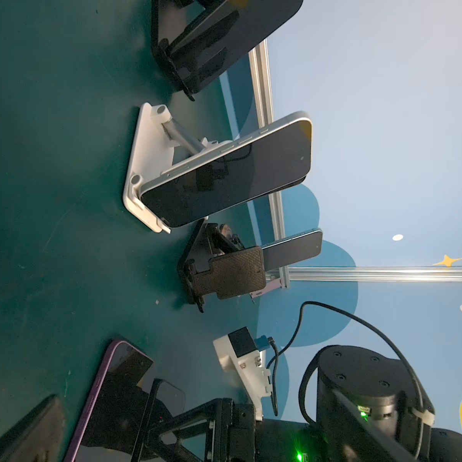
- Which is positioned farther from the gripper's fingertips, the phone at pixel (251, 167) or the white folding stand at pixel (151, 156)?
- The white folding stand
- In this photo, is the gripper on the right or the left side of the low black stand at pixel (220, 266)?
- Left
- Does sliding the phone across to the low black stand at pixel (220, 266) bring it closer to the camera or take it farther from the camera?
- Farther
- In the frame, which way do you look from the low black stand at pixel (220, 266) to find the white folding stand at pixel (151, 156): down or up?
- Up
